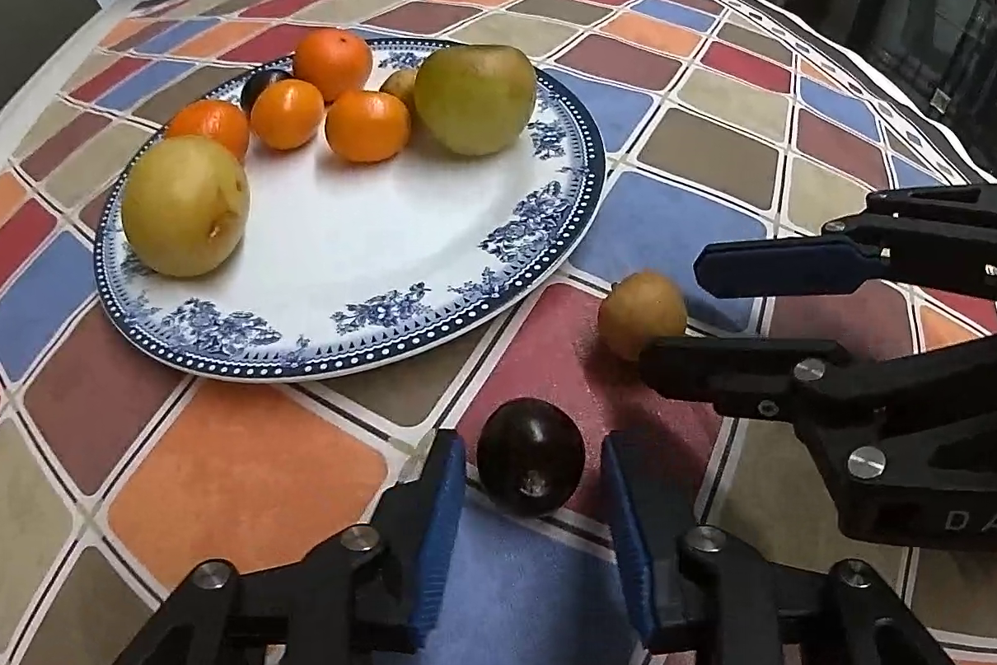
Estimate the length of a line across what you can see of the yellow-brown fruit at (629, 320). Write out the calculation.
Physical size ≈ 2.7 cm
Endpoints: (598, 339), (680, 290)
Size in the image = √((680 − 598)² + (339 − 290)²) = 96 px
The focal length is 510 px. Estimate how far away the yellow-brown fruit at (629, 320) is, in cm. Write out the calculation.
Depth = focal length × physical size ÷ size in the image = 510 × 2.7 ÷ 96 = 14.3 cm
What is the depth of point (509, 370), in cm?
14.5
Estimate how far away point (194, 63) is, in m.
0.27
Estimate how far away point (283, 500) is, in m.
0.11
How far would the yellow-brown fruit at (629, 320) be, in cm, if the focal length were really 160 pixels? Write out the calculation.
Depth = focal length × physical size ÷ size in the image = 160 × 2.7 ÷ 96 = 4.5 cm
